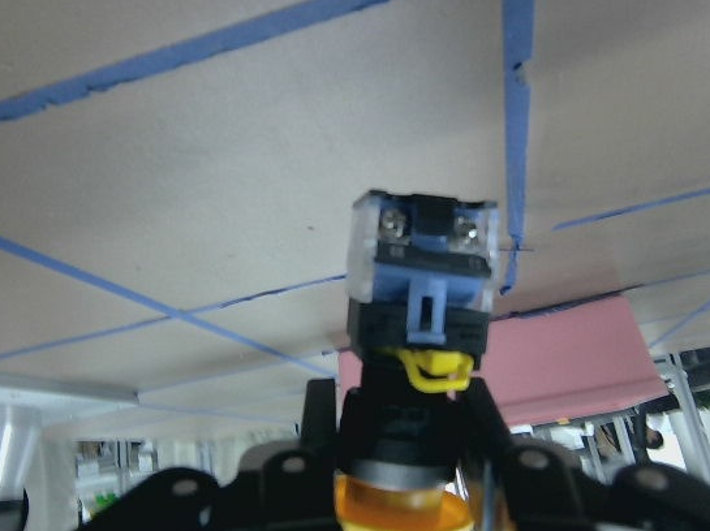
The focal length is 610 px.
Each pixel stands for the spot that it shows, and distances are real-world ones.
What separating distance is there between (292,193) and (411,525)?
0.591ft

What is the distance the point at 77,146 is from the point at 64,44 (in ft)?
0.18

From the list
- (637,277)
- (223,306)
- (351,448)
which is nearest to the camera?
(351,448)

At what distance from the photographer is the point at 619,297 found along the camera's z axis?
0.60 metres

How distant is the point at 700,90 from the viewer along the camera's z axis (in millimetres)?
251

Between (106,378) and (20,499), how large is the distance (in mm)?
145

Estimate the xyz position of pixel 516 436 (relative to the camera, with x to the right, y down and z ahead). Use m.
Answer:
(0.032, 0.034, 0.120)

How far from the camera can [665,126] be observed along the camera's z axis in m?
0.28

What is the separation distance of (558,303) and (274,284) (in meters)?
0.32

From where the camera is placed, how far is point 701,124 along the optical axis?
282mm

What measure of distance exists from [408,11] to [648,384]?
1.639 ft

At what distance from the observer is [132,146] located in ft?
0.74

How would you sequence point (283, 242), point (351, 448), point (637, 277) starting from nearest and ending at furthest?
point (351, 448) → point (283, 242) → point (637, 277)

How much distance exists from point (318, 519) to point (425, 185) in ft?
0.74

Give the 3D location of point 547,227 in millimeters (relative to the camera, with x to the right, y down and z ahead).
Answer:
(120, -24, 381)

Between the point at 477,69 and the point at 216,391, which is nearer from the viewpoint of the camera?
the point at 477,69

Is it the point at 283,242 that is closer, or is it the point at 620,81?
the point at 620,81

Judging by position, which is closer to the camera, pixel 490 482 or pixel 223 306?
pixel 490 482

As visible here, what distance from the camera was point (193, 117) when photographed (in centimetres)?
21.5

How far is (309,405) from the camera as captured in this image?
13.5cm

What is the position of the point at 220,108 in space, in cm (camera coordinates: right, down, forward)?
(-4.7, -5.5, 21.3)

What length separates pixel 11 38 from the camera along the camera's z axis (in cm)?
16.7

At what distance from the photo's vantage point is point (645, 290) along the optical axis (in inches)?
23.56
